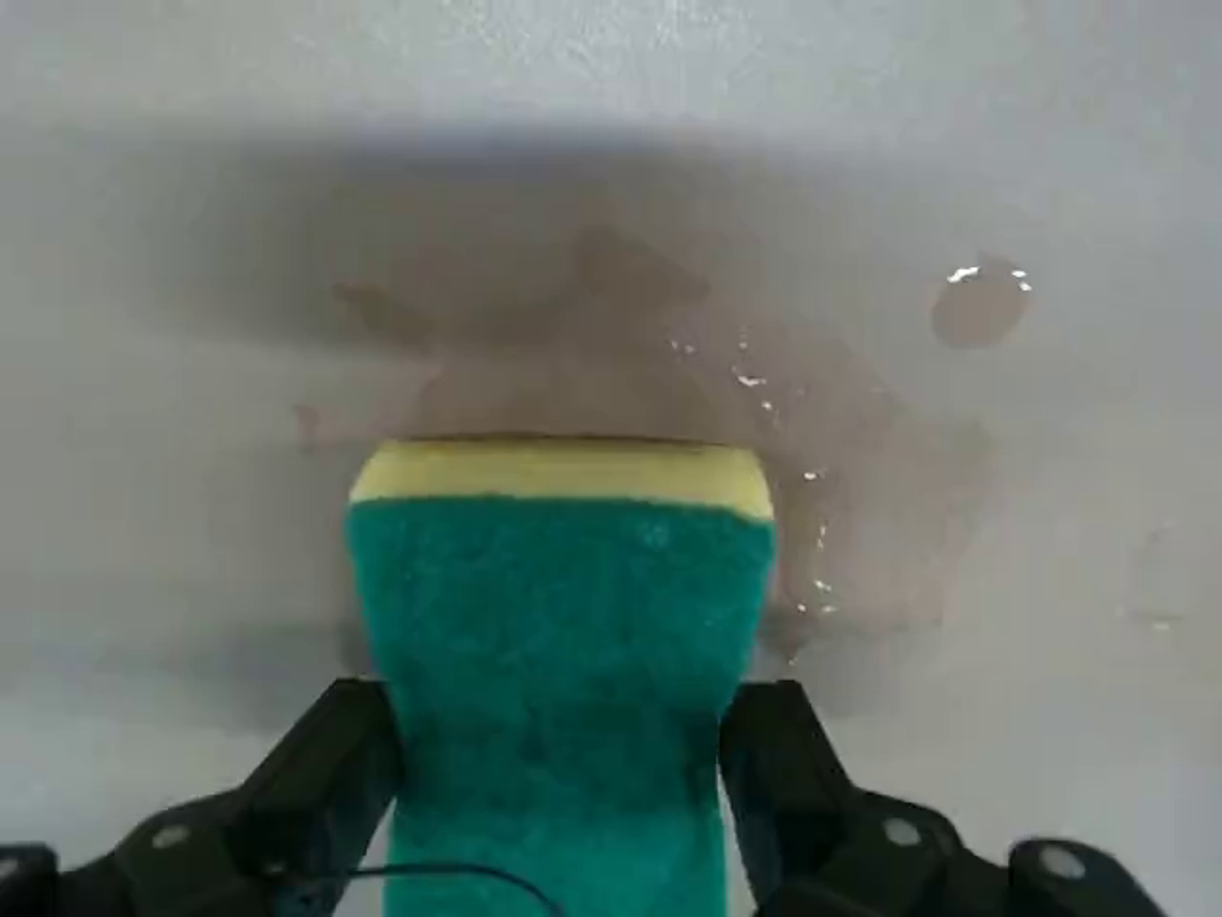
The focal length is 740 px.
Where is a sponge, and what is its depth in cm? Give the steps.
Pixel: (562, 591)
Endpoints: (384, 678), (741, 678)
Apparent size = 741 - 384 = 357 px
Real size ≈ 6.0 cm
Distance from the camera = focal length · real size / apparent size = 740 · 6.0 / 357 = 12.4 cm
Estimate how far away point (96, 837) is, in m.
0.179
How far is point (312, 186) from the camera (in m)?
0.120
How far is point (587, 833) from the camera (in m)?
0.130
